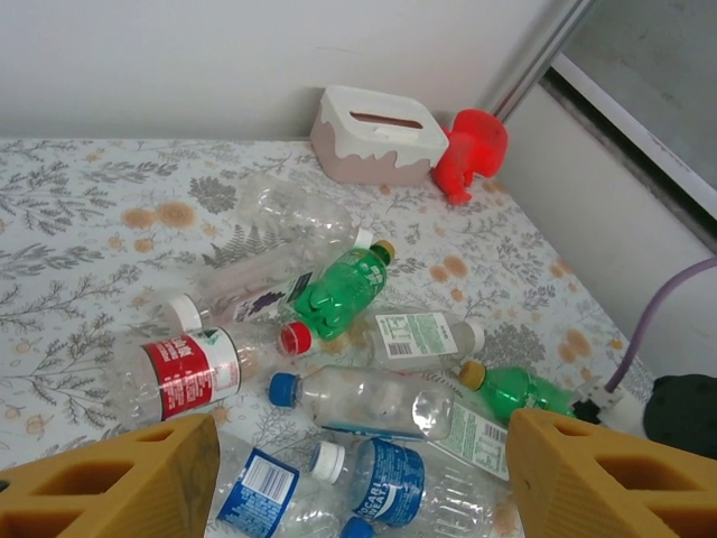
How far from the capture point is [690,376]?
0.290 meters

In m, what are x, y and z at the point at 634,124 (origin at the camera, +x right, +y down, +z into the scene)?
(0.487, -0.250, 0.757)

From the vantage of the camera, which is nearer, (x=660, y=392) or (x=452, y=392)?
(x=660, y=392)

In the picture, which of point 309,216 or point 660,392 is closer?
point 660,392

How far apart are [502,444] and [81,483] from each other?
442 mm

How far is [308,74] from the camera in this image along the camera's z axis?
65.8 centimetres

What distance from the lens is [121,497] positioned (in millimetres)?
61

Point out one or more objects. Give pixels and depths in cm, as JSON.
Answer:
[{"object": "red-labelled bottle", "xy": [179, 376], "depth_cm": 33.3}]

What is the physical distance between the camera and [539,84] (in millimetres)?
894

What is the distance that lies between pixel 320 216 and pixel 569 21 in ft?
1.969

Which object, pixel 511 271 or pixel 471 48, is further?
pixel 471 48

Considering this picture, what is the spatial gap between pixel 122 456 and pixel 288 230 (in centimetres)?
49.5

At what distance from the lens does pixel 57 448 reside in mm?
330

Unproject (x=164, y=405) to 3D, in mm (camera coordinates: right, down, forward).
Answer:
(-141, 101, 326)

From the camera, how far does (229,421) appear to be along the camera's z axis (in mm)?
392

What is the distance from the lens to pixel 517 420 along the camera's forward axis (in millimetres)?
88

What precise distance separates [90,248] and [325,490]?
324mm

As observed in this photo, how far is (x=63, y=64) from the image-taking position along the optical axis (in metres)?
0.491
